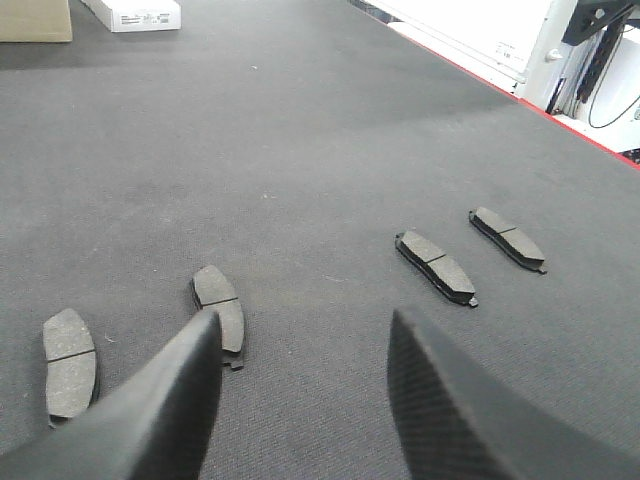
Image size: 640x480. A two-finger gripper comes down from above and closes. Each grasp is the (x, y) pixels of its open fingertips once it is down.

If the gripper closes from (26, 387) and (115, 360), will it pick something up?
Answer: Yes

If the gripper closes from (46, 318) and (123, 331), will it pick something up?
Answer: No

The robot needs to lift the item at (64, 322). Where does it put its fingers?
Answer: [[31, 373], [112, 355]]

